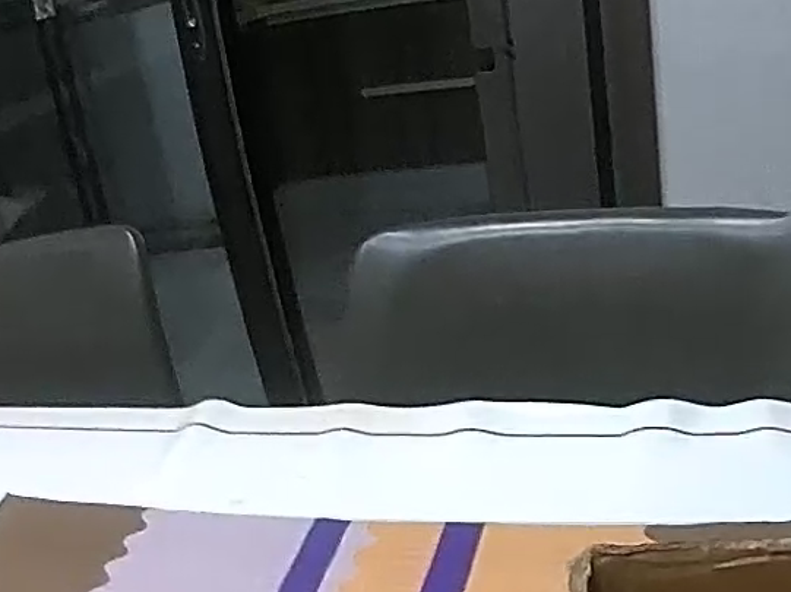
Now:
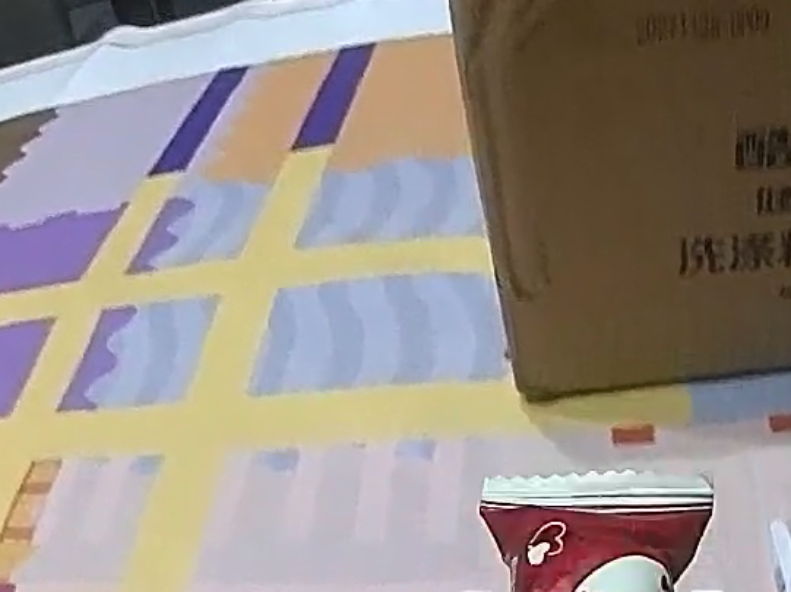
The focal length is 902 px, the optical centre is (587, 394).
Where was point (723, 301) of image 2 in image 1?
out of view
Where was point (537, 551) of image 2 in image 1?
out of view
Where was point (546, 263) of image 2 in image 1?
out of view
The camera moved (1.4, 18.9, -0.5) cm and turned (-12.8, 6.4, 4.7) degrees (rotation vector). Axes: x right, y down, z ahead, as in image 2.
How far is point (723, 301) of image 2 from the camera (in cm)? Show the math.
Same point in image 1: out of view, so can't triangulate
Depth ≈ 26.4 cm
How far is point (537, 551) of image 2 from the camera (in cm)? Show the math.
Same point in image 1: out of view, so can't triangulate
Depth ≈ 12.2 cm
